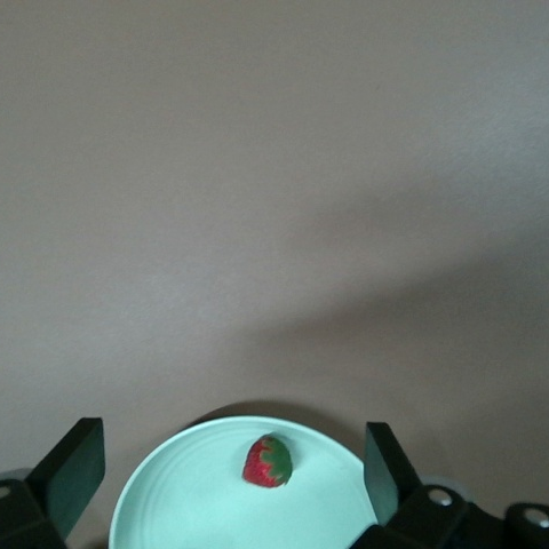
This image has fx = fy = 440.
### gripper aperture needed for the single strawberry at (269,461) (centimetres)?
I'd say 3.0 cm.

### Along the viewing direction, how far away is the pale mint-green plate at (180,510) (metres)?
Looks like 0.313 m.

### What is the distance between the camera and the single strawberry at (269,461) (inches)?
Around 10.9 in.

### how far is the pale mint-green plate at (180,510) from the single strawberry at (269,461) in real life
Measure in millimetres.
Looks like 88 mm.

